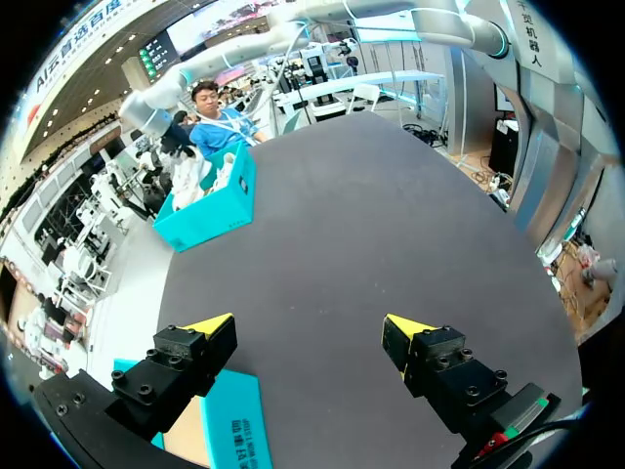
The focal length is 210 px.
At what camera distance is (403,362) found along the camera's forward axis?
0.256 ft

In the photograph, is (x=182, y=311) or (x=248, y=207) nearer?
(x=182, y=311)

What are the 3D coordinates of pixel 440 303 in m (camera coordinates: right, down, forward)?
(0.225, 0.110, 0.293)

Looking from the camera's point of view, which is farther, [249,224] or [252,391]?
[249,224]

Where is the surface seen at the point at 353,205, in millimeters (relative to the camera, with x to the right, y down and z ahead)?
(106, -84, 504)

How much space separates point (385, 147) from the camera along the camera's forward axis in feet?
2.132

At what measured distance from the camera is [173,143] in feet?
1.750

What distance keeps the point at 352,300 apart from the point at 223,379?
25.0 centimetres

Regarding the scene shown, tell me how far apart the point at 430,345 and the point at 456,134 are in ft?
7.545

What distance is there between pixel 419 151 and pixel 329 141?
371 mm

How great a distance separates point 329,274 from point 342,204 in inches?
7.87

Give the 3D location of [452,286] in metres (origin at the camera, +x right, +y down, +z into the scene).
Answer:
(0.257, 0.085, 0.302)

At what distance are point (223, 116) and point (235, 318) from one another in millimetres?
1461

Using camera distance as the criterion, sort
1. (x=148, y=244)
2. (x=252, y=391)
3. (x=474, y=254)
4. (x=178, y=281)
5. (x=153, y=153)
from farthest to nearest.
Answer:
(x=153, y=153) > (x=148, y=244) > (x=178, y=281) > (x=474, y=254) > (x=252, y=391)

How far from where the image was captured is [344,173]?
60.3cm

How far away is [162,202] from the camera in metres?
1.270

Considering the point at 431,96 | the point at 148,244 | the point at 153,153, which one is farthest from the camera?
the point at 153,153

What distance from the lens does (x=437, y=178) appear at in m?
0.479

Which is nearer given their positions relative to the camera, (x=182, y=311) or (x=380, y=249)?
(x=380, y=249)

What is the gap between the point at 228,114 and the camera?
4.132 feet

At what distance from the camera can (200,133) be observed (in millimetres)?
1166

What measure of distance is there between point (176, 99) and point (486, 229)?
2.801ft

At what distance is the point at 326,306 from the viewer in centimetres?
35.9
